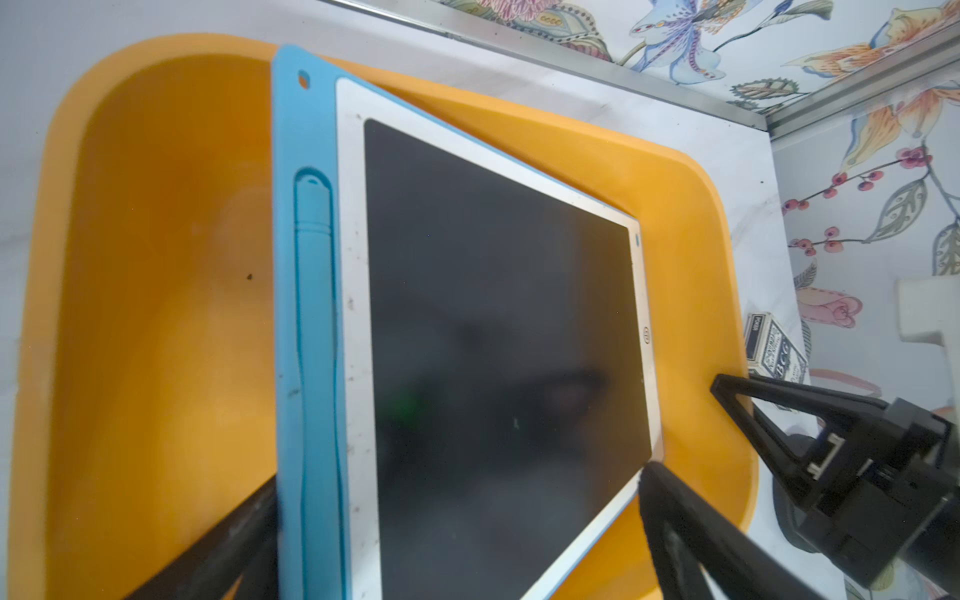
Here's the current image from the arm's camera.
- Relative to the gripper, is the shallow yellow-orange plastic storage box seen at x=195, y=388 on the left?
- yes
- What's the distance between the gripper's fingertips and the blue-edged white tablet? Reply in plain English.
- 0.036 metres, roughly.
- How deep is the shallow yellow-orange plastic storage box relative to the fingertips, in the gripper's pointing direction? Reply in plain English.
- Around 0.061 metres forward.
